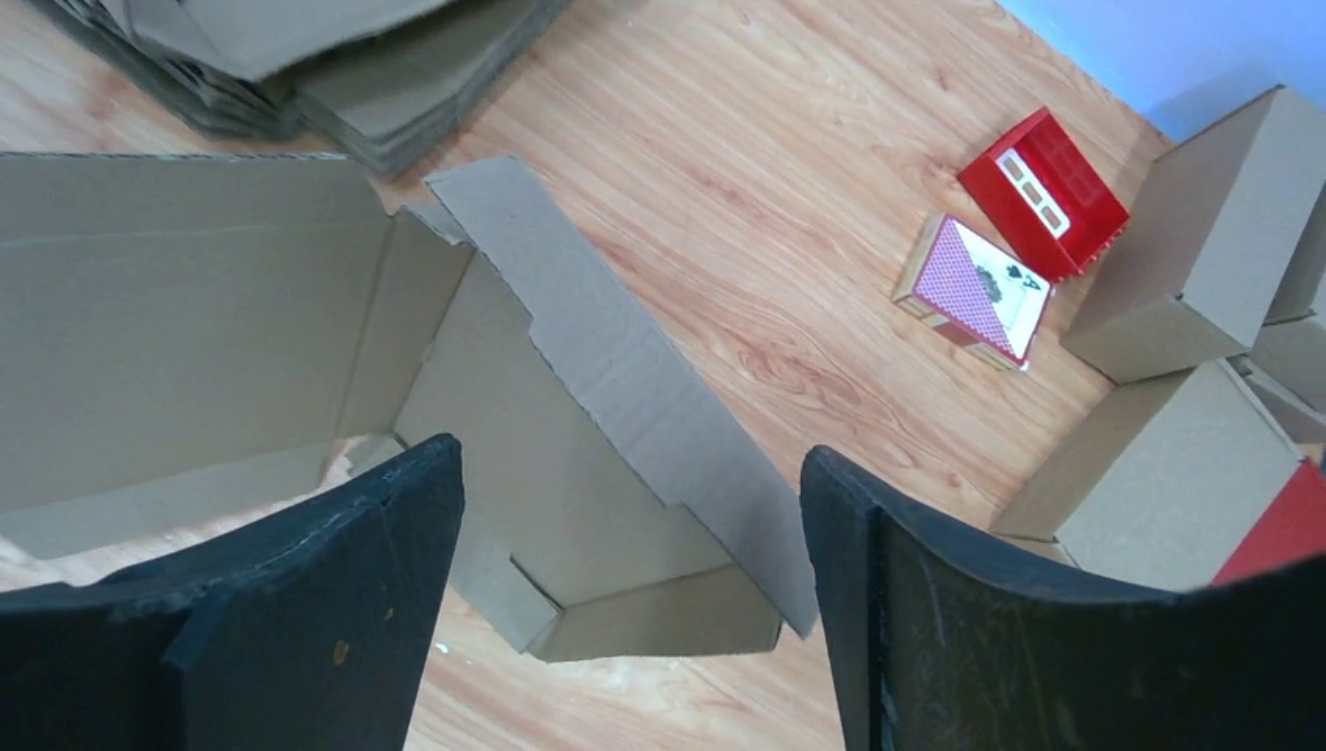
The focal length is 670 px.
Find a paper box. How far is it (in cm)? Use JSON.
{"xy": [973, 293], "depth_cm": 42.4}
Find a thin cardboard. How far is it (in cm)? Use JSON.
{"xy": [1148, 493], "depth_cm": 39.3}
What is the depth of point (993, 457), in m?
0.432
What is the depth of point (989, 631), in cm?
6.3
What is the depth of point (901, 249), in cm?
44.0
